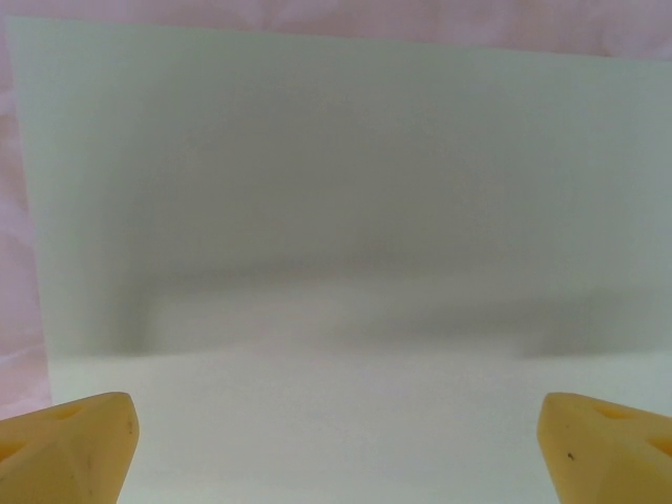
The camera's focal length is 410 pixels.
My fingers vs the sheet at [631, 28]: how far apart, left to right, in meters? A rough figure will do.
Answer:
0.06 meters right
which way in the cam pic up or down so the jaws face the sheet at [631, 28]
Answer:
Up
What's the approach distance from the fingertips to the sheet at [631, 28], in meters? A rough figure will do.
Answer:
0.03 meters
